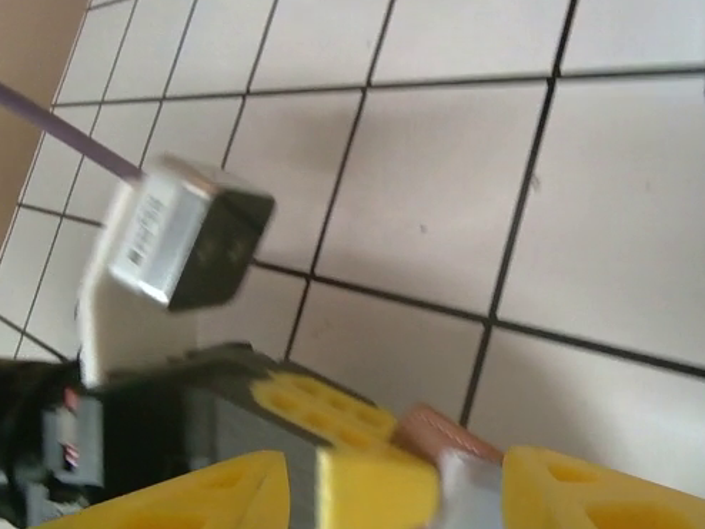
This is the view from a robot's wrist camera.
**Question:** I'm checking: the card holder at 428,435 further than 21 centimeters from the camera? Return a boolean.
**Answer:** False

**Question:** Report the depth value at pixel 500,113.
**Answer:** ~23.2 centimeters

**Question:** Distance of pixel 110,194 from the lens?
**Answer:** ~43.3 centimeters

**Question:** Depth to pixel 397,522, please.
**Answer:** ~15.4 centimeters

